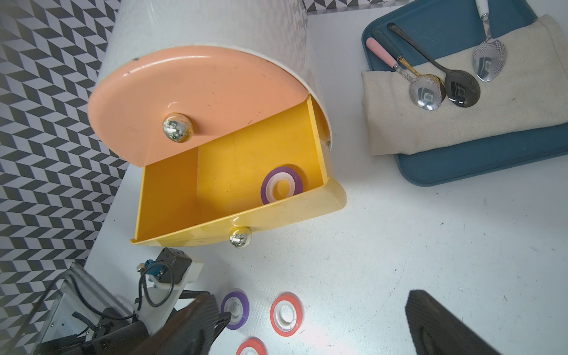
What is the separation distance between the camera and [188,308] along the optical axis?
0.078m

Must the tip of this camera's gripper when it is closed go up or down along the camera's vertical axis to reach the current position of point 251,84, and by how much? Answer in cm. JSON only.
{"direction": "up", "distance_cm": 12.3}

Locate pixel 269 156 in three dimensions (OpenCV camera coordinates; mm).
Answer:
(-35, -35, 265)

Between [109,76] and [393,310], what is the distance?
1.184 feet

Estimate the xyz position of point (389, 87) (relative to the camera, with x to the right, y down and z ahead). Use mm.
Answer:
(149, -143, 316)

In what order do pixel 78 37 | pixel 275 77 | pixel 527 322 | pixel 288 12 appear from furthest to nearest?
pixel 78 37
pixel 527 322
pixel 288 12
pixel 275 77

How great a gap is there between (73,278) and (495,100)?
3.062 feet

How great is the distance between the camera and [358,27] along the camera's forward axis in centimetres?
38.8

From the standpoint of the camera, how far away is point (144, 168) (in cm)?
24.1

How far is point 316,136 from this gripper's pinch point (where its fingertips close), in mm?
110

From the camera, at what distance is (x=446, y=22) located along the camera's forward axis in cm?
32.5

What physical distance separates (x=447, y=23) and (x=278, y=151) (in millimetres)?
344

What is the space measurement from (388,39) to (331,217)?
303mm

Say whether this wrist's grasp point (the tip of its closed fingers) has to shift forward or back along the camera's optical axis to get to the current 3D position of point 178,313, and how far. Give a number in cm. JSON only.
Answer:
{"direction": "back", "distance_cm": 1.9}

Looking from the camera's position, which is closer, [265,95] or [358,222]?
[265,95]

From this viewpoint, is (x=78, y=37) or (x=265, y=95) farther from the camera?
(x=78, y=37)

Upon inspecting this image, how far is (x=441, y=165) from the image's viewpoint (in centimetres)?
27.7

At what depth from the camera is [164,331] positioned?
0.217 feet

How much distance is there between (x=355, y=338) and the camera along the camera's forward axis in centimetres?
26.3

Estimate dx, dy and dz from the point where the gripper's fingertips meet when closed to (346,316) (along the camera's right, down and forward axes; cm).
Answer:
(6.4, 11.9, 17.9)

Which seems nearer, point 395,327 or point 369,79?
point 395,327

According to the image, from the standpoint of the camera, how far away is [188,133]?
0.568ft

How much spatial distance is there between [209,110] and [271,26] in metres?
0.081

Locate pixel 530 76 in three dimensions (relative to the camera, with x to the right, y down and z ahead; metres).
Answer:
(0.302, -0.130, 0.254)

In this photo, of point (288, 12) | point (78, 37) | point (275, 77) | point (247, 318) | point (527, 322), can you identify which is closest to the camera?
point (275, 77)

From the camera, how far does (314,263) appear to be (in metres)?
0.305

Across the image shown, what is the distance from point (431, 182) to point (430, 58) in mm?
188
